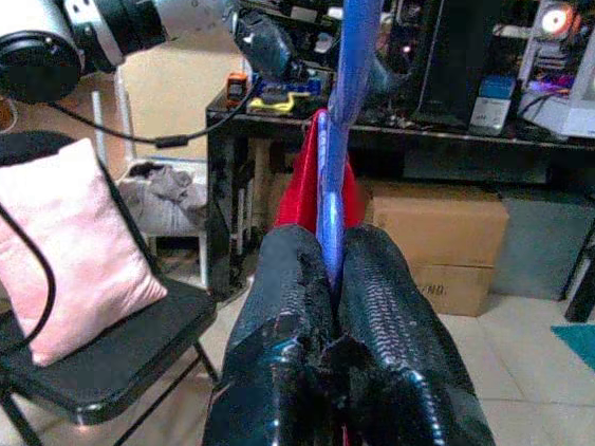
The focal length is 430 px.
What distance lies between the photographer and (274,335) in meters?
0.062

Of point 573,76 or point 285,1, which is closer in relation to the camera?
point 285,1

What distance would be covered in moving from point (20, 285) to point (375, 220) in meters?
0.946

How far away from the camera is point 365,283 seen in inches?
2.77

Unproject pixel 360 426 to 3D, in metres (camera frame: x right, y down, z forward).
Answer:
(0.009, 0.029, 0.061)

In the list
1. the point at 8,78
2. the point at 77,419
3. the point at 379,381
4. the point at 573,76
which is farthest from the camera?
the point at 573,76

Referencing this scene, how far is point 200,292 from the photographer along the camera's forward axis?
970 mm

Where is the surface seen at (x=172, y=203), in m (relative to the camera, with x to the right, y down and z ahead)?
(-0.394, -0.062, 1.341)

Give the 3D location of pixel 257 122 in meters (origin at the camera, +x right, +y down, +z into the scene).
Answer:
(-0.111, -0.278, 1.166)

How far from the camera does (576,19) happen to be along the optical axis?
49.15 inches

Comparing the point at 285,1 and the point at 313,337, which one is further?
the point at 285,1

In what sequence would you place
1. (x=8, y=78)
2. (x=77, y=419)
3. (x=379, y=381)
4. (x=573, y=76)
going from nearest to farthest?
1. (x=379, y=381)
2. (x=8, y=78)
3. (x=77, y=419)
4. (x=573, y=76)

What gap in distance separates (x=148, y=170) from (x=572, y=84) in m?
1.356

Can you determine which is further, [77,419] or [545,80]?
[545,80]

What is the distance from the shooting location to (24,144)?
0.857 m

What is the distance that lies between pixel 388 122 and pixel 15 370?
1.059 meters

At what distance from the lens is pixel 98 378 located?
0.779 meters

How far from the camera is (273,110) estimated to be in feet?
4.020

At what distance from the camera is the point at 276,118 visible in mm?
1171

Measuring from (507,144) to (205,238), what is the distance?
96.1 cm

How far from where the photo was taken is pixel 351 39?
0.226ft

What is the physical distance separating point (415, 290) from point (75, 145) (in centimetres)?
97.2

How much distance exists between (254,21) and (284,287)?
0.983 ft
